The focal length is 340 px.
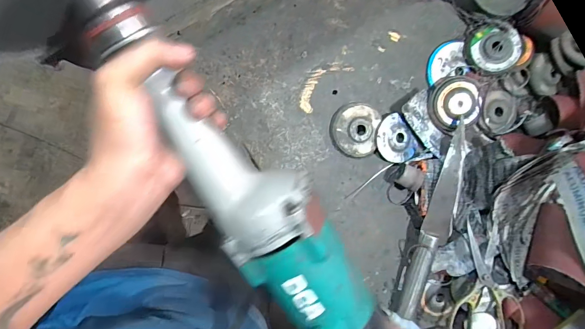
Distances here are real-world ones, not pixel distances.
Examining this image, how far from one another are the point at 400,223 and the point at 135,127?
441 millimetres

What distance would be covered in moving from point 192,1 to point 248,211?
224 mm

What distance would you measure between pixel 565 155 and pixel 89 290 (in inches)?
27.60

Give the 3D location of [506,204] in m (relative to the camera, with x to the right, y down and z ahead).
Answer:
(0.319, 0.060, 0.511)

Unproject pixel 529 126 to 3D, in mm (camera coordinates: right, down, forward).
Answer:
(371, -60, 536)

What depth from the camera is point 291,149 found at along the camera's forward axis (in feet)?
1.694

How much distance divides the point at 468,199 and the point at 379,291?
204 millimetres

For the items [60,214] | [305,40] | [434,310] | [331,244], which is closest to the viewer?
[60,214]

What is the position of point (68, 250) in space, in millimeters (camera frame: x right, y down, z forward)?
(-148, 57, 227)

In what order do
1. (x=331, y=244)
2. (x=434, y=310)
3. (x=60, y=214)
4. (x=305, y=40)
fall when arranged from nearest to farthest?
(x=60, y=214)
(x=331, y=244)
(x=305, y=40)
(x=434, y=310)

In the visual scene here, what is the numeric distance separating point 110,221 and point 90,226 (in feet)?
0.041

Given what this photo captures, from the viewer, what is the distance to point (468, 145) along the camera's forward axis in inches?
20.55

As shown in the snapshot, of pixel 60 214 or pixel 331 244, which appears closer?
pixel 60 214

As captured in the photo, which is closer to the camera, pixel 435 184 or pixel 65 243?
pixel 65 243

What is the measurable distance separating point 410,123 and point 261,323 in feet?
1.210

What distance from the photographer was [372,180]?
1.773ft

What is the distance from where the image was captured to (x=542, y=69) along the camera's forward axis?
0.523 meters

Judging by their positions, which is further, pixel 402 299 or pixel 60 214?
pixel 402 299

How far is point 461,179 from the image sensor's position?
529mm

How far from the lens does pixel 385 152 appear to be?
522mm

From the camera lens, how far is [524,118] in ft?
1.787

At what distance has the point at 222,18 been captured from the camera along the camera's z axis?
40.0 centimetres

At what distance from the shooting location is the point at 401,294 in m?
0.550
